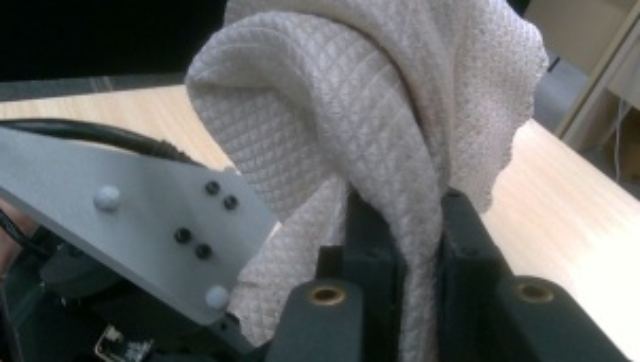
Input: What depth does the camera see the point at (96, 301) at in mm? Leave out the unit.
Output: 136
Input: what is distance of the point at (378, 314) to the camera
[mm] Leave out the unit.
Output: 73
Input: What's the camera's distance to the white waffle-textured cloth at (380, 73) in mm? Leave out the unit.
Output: 83
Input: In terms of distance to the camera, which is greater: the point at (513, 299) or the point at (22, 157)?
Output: point at (22, 157)
